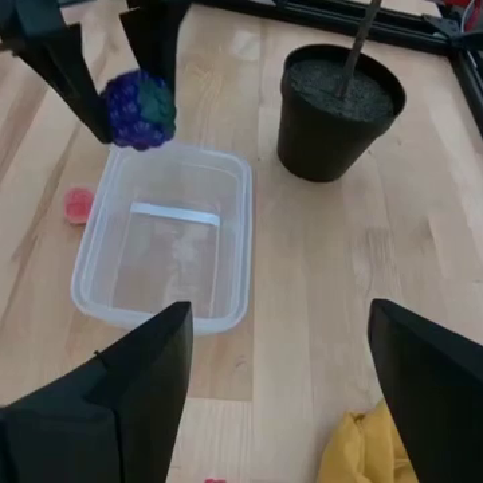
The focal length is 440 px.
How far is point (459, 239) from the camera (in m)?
0.454
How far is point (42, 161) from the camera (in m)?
0.410
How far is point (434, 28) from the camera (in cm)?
68.0
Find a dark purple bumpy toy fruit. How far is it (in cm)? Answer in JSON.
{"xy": [138, 95], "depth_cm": 26.2}
